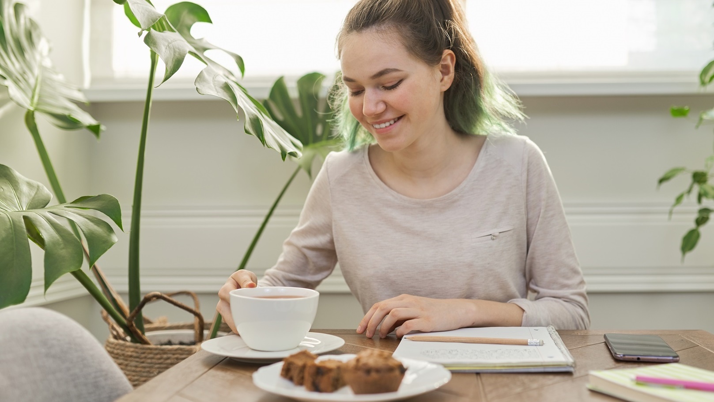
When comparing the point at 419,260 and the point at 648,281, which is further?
the point at 648,281

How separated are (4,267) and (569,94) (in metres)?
1.49

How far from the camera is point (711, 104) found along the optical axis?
5.90ft

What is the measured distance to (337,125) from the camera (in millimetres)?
1588

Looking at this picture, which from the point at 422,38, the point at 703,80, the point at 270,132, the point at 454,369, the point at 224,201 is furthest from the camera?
the point at 224,201

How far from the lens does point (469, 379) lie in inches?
26.0

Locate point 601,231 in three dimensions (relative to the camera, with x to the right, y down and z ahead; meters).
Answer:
(0.72, 0.09, 1.81)

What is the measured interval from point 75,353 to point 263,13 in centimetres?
145

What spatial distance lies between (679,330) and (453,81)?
666 mm

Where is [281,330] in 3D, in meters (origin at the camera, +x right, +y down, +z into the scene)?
(-0.09, 0.16, 0.75)

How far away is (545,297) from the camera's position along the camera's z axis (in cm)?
120

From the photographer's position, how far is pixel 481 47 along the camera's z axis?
150 cm

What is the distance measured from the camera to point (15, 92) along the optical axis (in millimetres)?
1309

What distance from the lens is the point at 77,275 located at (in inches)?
48.8

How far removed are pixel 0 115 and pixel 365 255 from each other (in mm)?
1003

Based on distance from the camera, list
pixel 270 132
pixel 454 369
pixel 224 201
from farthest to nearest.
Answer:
1. pixel 224 201
2. pixel 270 132
3. pixel 454 369

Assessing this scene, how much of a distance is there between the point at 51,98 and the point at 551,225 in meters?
1.19

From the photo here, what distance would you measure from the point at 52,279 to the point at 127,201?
3.89ft

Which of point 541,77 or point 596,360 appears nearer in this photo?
point 596,360

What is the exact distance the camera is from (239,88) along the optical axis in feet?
3.39

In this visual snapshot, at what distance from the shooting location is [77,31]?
190 centimetres

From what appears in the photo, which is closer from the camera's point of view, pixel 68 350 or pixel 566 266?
pixel 68 350

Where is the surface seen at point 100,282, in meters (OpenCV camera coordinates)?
(-0.60, 0.19, 1.43)
